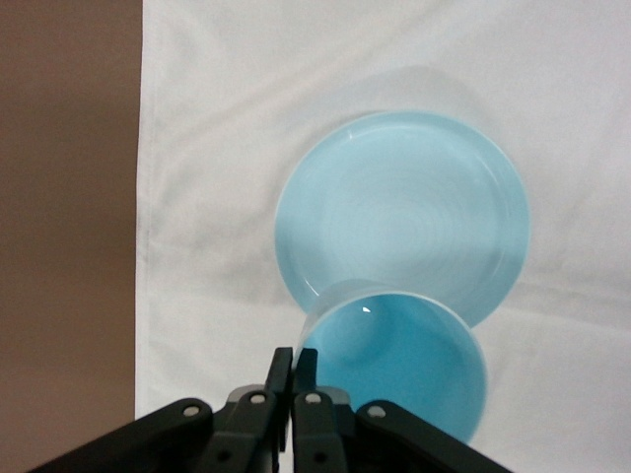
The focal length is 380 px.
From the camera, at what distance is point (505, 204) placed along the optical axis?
0.281 metres

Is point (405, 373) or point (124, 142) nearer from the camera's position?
point (405, 373)

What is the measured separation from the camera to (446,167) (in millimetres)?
275

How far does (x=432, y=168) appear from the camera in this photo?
276 mm

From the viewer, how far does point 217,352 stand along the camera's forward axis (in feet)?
1.122

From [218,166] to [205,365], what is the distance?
182 millimetres

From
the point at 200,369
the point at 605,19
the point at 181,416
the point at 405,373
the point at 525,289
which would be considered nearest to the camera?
the point at 181,416

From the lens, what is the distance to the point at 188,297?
1.070ft

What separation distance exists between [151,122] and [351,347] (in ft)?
0.708

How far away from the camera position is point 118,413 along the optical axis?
373 millimetres

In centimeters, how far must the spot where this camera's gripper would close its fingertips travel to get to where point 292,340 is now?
17.0

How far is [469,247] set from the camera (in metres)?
0.292

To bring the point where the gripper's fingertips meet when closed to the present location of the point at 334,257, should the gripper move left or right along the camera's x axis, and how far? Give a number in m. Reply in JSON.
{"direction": "right", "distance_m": 0.023}

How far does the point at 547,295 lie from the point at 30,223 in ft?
1.404

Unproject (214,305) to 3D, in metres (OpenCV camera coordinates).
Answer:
(-0.089, 0.056, 0.327)

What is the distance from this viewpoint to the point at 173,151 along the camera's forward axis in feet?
0.944

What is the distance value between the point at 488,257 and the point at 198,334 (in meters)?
0.251

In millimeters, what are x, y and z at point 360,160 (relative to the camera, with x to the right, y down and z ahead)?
(30, -58, 277)

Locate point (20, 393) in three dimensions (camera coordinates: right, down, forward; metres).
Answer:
(-0.294, 0.151, 0.373)

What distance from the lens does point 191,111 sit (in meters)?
0.278

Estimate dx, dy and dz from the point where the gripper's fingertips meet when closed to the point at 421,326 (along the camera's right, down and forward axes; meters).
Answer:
(0.067, -0.015, 0.047)

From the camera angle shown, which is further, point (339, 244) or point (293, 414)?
point (339, 244)

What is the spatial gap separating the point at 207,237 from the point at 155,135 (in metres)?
0.087

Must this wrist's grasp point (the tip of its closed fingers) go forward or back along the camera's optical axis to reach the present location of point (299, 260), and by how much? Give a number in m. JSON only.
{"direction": "forward", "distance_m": 0.139}

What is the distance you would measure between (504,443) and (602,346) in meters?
0.125

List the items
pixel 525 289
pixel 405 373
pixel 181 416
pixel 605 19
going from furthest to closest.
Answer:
1. pixel 525 289
2. pixel 605 19
3. pixel 405 373
4. pixel 181 416

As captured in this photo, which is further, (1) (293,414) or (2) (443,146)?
(2) (443,146)
